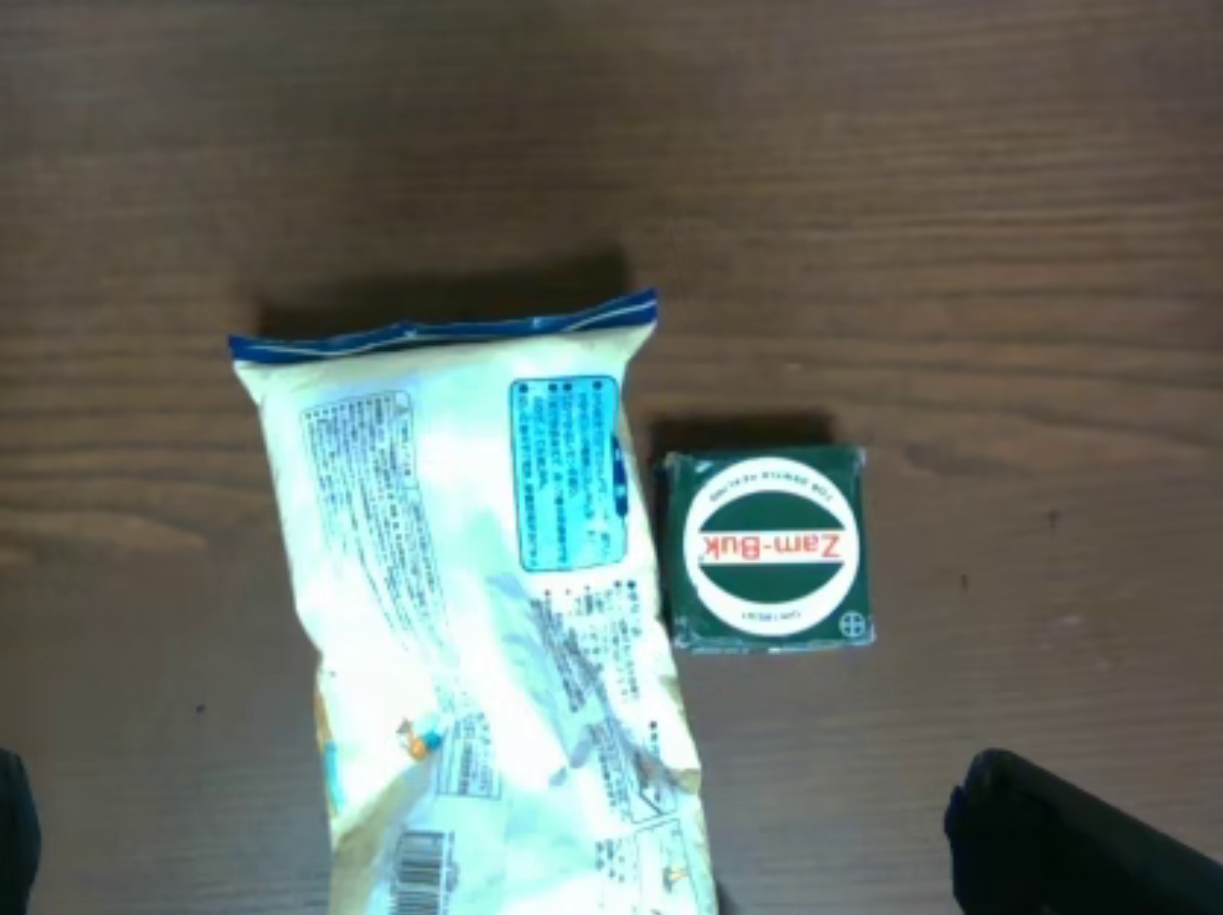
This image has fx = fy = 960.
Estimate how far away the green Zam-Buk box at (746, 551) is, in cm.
29.9
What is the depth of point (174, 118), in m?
0.338
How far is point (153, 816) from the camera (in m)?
0.313
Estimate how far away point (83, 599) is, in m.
0.320
